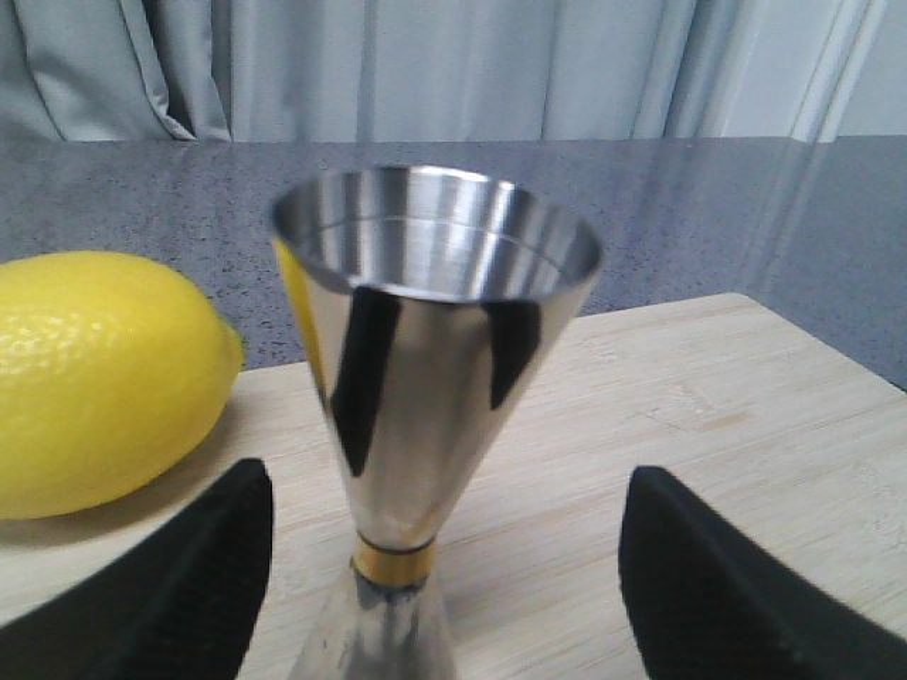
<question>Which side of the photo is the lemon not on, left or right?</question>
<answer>right</answer>
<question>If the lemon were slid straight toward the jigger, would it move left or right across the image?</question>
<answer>right</answer>
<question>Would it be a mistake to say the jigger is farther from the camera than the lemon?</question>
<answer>yes</answer>
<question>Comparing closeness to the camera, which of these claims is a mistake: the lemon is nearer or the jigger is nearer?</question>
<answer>the lemon is nearer</answer>
